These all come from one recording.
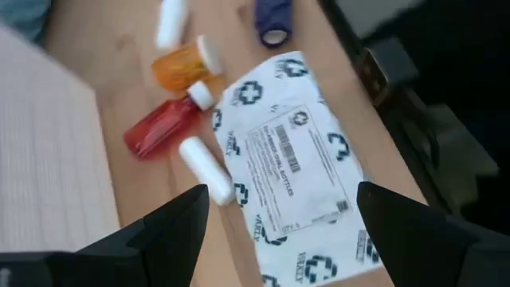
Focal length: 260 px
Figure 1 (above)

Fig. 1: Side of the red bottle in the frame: left.
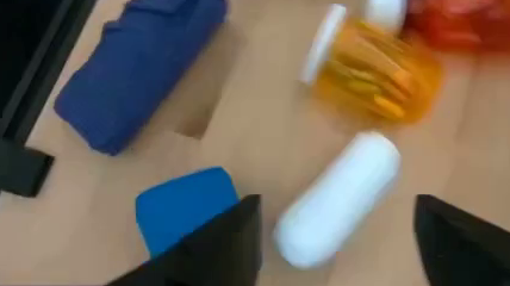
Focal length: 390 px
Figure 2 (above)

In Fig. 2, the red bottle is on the right.
